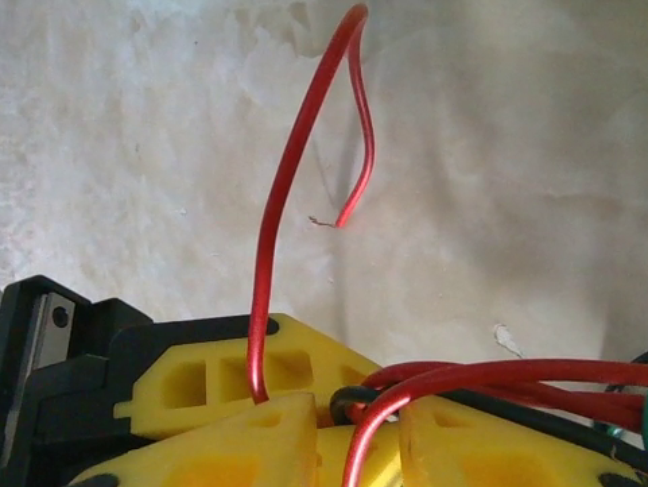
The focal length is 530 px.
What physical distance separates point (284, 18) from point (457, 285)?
12.5 cm

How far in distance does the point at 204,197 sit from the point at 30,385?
14.5 centimetres

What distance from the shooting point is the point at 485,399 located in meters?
0.085

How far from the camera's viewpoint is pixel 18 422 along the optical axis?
123mm

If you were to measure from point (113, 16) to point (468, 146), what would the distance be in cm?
24.4

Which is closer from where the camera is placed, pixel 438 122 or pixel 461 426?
pixel 461 426

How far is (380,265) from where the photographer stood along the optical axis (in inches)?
7.45

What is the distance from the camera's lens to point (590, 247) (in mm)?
138

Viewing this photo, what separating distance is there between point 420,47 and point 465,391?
0.119 meters

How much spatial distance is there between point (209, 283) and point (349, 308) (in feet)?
0.304

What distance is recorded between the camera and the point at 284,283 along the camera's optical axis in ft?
0.744

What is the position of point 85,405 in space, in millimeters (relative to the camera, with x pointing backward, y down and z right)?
(-122, 36, -53)

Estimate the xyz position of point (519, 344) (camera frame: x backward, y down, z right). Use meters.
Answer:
(-0.155, 0.030, 0.058)

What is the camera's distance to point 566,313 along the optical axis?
144 millimetres

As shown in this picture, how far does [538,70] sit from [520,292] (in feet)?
0.208

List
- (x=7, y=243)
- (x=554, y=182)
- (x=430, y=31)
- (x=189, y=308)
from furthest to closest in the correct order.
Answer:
1. (x=7, y=243)
2. (x=189, y=308)
3. (x=430, y=31)
4. (x=554, y=182)

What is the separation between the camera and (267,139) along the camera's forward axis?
8.84 inches

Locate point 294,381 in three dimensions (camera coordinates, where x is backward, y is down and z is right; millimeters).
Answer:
(-129, 33, -7)

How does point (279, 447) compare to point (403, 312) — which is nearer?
point (279, 447)

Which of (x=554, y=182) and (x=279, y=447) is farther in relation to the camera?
(x=554, y=182)

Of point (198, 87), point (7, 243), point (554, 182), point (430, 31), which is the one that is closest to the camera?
point (554, 182)

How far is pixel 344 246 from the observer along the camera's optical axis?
0.658ft

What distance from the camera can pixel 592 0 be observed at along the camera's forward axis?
12.9 centimetres
